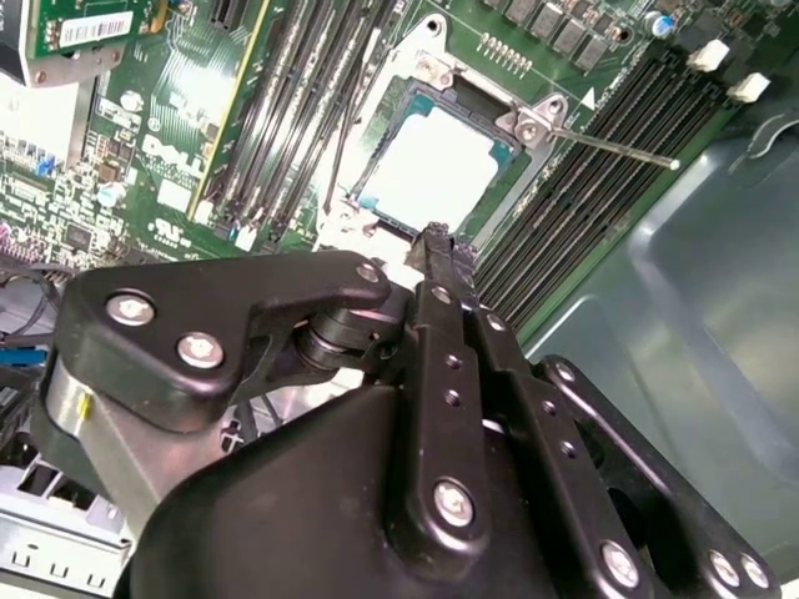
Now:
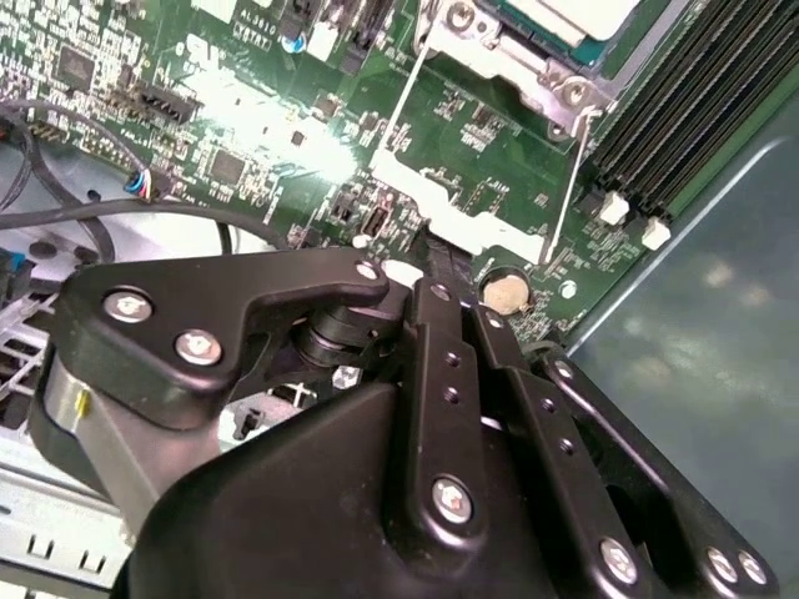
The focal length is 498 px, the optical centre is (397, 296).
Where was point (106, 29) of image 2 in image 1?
[99, 214]
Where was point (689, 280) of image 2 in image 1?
hidden
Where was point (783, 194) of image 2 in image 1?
[582, 342]
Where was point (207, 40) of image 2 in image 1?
[170, 222]
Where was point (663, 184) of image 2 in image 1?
[514, 316]
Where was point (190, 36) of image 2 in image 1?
[157, 219]
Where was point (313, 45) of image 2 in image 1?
[239, 242]
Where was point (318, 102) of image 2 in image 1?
hidden
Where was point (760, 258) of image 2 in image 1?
hidden
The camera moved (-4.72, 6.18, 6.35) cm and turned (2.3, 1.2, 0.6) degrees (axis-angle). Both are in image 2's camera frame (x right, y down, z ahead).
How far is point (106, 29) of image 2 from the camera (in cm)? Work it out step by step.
In image 1: (99, 214)
Lens distortion: small
Corrected for the turn = (99, 214) rotated by (-2.3, -1.2, -0.6) degrees = (86, 237)
Shift in y = 237 - 29 = 208 px
Pixels from centre = 237 - 296 = -59 px
Depth = (focal length × move down - pixels from centre × move ahead) / shift = (498 × 6.18 - (-59) × 6.35) / 208 = (3077.64 - (-374.65)) / 208 = 3452.29 / 208 = 16.6 cm
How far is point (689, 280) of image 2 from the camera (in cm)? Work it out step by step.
In image 1: hidden, so can't triangulate
Estimated depth ≈ 17.9 cm
